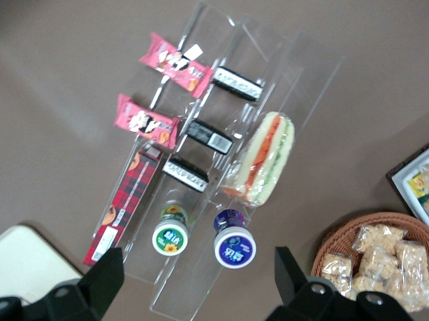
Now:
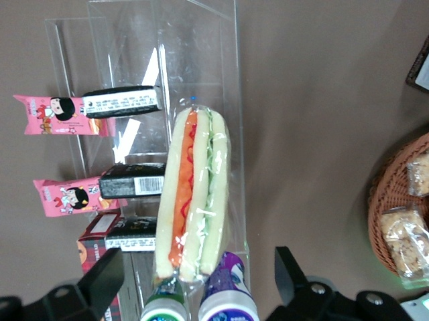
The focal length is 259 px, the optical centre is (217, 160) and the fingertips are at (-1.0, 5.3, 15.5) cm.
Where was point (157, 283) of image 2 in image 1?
[171, 212]
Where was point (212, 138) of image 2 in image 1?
[285, 136]
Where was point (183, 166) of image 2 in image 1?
[265, 142]
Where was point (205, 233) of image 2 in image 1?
[263, 185]
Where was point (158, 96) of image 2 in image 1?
[260, 94]
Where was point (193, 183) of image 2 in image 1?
[267, 154]
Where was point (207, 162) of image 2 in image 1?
[278, 147]
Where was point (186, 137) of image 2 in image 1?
[271, 127]
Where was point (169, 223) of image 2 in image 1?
[249, 167]
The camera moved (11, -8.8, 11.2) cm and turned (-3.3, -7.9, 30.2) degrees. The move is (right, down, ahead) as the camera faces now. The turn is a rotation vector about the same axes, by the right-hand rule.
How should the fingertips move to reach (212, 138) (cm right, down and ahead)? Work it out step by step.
Match in image 1: (285, 136)
Lens distortion: small
With the camera's turn undone = (285, 136) rotated by (3.3, 7.9, -30.2) degrees = (297, 78)
Shift in x = 297 - 212 = 85 px
Pixels from centre = 297 - 217 = 80 px
Depth = (focal length × move right - pixels from centre × move ahead) / shift = (259 × 11 - 80 × 11.2) / 85 = (2849 - 896) / 85 = 1953 / 85 = 23.0 cm
Right of the camera = (x - centre x) × depth / focal length = (212 - 217) × 23.0 / 259 = -0.4 cm
Down from the camera = (y - centre y) × depth / focal length = (138 - 160) × 23.0 / 259 = -2.0 cm
Offset = (right, down, depth) - fingertips = (-0.4, -2.0, 23.0) - (-1.0, 5.3, 15.5) = (0.6, -7.3, 7.5) cm
Would the fingertips close on that exact spot? no
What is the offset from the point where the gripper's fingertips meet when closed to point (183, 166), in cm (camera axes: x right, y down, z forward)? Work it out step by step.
Match in image 1: (265, 142)
Lens distortion: small
With the camera's turn undone = (265, 142) rotated by (3.3, 7.9, -30.2) degrees = (282, 95)
Shift in x = 282 - 183 = 99 px
Pixels from centre = 282 - 217 = 65 px
Depth = (focal length × move right - pixels from centre × move ahead) / shift = (259 × 11 - 65 × 11.2) / 99 = (2849 - 728) / 99 = 2121 / 99 = 21.4 cm
Right of the camera = (x - centre x) × depth / focal length = (183 - 217) × 21.4 / 259 = -2.8 cm
Down from the camera = (y - centre y) × depth / focal length = (166 - 160) × 21.4 / 259 = 0.5 cm
Offset = (right, down, depth) - fingertips = (-2.8, 0.5, 21.4) - (-1.0, 5.3, 15.5) = (-1.8, -4.8, 5.9) cm
Would the fingertips close on that exact spot? no
